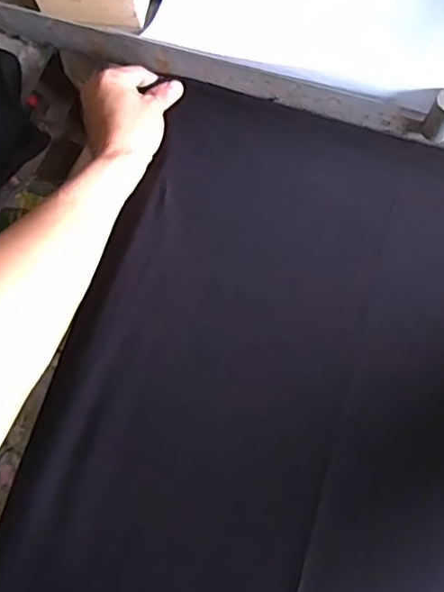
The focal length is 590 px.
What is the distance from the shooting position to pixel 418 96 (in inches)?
18.98

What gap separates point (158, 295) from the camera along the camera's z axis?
494mm

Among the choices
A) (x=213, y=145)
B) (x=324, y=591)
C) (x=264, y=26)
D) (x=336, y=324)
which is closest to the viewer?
(x=324, y=591)

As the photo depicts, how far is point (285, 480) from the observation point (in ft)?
1.49

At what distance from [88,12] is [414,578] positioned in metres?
0.57

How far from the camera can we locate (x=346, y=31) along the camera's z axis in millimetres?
570

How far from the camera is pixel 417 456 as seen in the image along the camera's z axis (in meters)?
0.45

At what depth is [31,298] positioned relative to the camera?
1.301 feet

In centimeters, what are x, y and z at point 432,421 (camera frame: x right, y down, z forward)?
(16.1, 9.3, 45.2)

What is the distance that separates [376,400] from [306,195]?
181mm

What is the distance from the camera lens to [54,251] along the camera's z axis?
1.369 ft

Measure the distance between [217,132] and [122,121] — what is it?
3.80 inches

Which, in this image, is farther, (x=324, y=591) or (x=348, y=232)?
(x=348, y=232)

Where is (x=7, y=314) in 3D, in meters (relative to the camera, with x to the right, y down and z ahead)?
(-0.133, 0.009, 0.380)

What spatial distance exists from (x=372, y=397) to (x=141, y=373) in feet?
0.59

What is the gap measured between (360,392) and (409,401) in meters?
0.04

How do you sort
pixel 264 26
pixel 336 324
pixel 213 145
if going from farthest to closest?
pixel 264 26 → pixel 213 145 → pixel 336 324

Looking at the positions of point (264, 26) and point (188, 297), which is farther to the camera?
point (264, 26)

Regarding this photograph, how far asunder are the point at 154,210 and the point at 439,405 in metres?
0.28

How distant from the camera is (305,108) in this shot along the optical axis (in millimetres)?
525

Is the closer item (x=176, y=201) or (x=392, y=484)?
(x=392, y=484)

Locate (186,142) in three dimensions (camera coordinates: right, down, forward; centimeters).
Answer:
(-3.2, -14.4, 53.5)

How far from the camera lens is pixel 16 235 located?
404 mm
